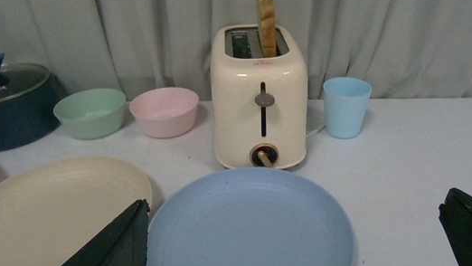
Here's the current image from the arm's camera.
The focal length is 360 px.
**Question:** distance from fingertips to the toaster @ (258, 91) in inches? Digits only.
**Answer:** 13.9

**Question:** How should the TCP move, along its own three axes, to reach the blue plate @ (250, 254) in inches? Digits only. Use signs: + is right and down and forward.
**Answer:** -0.4, +10.1, +7.6

